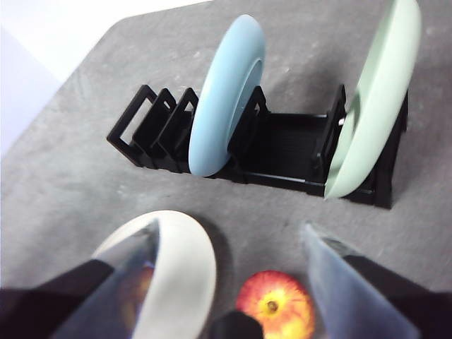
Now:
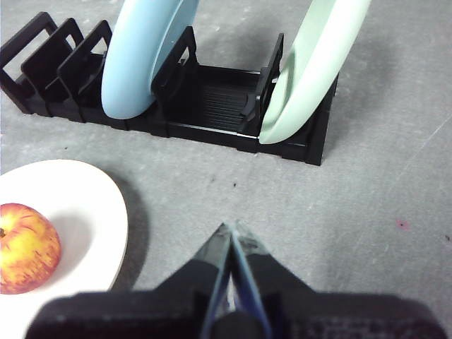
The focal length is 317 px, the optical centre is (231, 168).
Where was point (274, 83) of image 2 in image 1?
[341, 125]
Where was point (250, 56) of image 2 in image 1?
[318, 95]
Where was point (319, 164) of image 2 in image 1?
[389, 207]
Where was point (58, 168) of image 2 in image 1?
[164, 218]
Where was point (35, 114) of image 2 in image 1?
[145, 167]
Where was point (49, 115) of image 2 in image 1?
[155, 168]
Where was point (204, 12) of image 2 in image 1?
[274, 54]
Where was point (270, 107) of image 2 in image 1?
[337, 151]
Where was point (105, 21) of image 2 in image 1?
[190, 88]
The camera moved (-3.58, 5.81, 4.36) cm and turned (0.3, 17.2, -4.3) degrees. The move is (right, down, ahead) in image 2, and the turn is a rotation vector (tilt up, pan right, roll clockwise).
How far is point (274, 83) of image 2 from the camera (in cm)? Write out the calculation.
Match in image 1: (341, 125)
Lens distortion: small
Without the rotation = (341, 125) rotated by (-0.3, -17.2, 4.3) degrees = (244, 133)
Parallax in y = 133 − 83 = 50 px
Pixels from centre = 133 − 168 = -35 px
Depth = (focal length × move down − pixels from centre × move ahead) / parallax = (317 × 5.81 − (-35) × 4.36) / 50 = (1841.77 − (-152.6)) / 50 = 1994.37 / 50 = 39.9 cm
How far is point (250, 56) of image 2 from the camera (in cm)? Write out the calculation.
Match in image 1: (318, 95)
Lens distortion: small
Without the rotation = (318, 95) rotated by (-0.3, -17.2, 4.3) degrees = (226, 102)
Parallax in y = 102 − 56 = 46 px
Pixels from centre = 102 − 168 = -66 px
Depth = (focal length × move down − pixels from centre × move ahead) / parallax = (317 × 5.81 − (-66) × 4.36) / 46 = (1841.77 − (-287.76)) / 46 = 2129.53 / 46 = 46.3 cm
